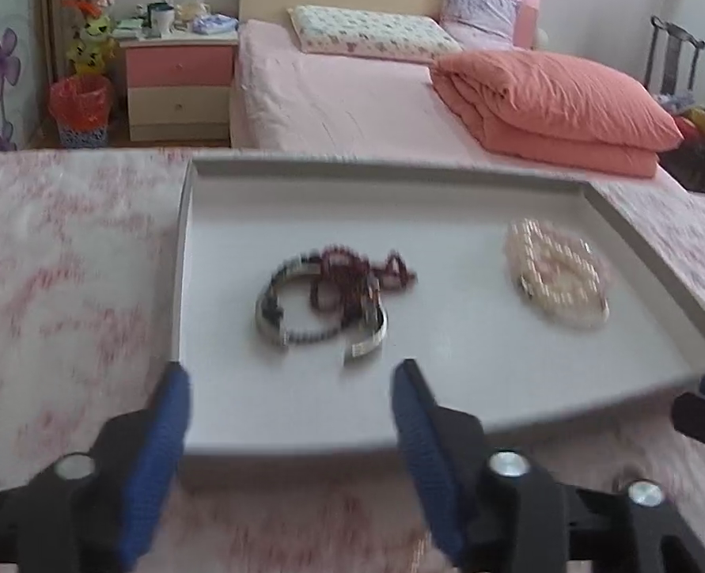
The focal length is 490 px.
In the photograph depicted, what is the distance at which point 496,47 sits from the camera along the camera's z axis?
1931 millimetres

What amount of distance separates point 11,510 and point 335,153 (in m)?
1.062

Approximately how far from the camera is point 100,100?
1590 millimetres

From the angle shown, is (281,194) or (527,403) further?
(281,194)

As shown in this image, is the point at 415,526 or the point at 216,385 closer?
the point at 415,526

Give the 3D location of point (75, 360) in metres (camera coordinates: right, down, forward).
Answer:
(-0.130, 0.037, 0.203)

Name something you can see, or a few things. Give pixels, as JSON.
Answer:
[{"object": "tray", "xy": [455, 397]}]

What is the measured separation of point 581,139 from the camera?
1.198m

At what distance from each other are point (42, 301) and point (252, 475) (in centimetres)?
15.4

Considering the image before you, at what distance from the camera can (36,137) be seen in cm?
165.6

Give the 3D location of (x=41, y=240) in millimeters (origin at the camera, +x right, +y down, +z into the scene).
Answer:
(-193, -27, 259)

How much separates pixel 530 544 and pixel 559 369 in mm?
214

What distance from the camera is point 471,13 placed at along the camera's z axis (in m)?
1.926

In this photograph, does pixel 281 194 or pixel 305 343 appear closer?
pixel 305 343

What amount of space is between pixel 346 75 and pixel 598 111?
2.634 ft

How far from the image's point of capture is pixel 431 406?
96 millimetres

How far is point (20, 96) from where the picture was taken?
57.28 inches

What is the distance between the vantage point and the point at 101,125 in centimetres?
165.4
